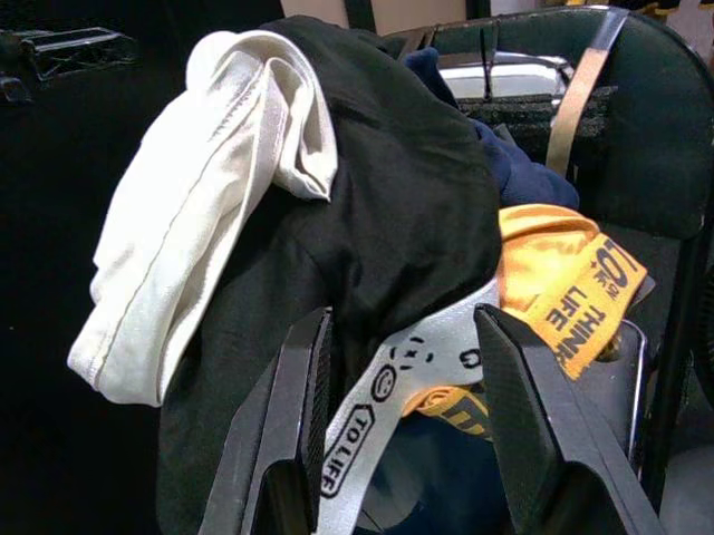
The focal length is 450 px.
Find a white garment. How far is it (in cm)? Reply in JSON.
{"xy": [190, 244], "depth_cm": 16.1}
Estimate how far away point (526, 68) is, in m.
0.380
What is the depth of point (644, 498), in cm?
6.2
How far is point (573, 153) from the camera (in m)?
0.345
